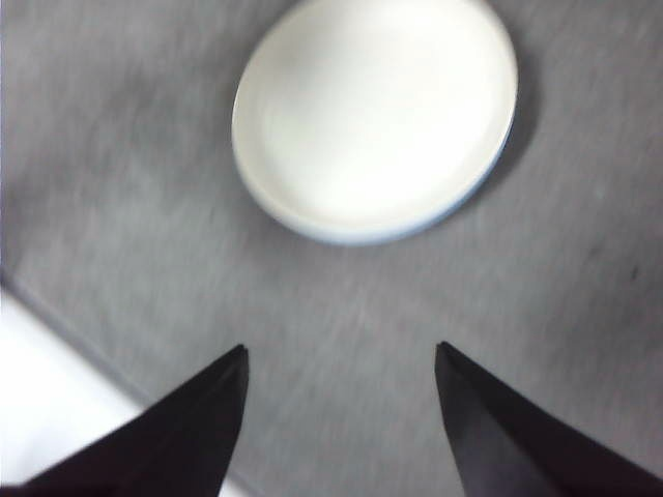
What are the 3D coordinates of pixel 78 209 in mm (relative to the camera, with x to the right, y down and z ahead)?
(-239, -34, 430)

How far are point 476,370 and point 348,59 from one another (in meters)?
0.32

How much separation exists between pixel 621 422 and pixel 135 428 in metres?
0.27

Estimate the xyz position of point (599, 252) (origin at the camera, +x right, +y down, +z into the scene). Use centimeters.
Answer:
(15.6, 0.3, 28.2)

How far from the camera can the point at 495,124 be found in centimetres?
29.9

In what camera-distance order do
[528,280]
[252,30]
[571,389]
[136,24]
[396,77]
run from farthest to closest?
[136,24]
[252,30]
[396,77]
[528,280]
[571,389]

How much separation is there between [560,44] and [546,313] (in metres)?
0.19

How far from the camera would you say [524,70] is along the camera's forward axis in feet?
1.07

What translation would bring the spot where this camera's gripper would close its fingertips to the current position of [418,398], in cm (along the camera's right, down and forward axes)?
(4.9, 6.7, 17.5)

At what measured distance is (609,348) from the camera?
269 millimetres

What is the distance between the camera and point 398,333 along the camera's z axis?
1.023ft

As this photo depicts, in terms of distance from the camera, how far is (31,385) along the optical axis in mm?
398

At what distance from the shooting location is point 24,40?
0.52m

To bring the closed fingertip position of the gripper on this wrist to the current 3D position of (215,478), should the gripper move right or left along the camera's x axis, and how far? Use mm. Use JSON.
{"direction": "left", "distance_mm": 28}

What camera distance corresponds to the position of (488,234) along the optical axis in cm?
30.7

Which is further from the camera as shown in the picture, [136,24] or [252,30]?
[136,24]

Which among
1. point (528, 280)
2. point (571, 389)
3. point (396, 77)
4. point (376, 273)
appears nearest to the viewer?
point (571, 389)

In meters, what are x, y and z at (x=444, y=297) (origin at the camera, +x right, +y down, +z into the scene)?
(0.069, 0.033, 0.307)

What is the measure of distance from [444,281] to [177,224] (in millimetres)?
225

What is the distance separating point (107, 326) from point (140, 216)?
3.77 inches

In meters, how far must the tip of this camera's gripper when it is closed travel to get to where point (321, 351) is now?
0.21

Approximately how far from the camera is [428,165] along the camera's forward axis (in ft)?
1.06

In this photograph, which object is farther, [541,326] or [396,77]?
[396,77]

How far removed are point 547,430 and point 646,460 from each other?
232mm

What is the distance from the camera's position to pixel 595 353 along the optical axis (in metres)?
0.27

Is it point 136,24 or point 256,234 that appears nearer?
point 256,234

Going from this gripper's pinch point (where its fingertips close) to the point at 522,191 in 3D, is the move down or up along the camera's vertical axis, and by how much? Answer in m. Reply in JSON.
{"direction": "up", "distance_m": 0.066}
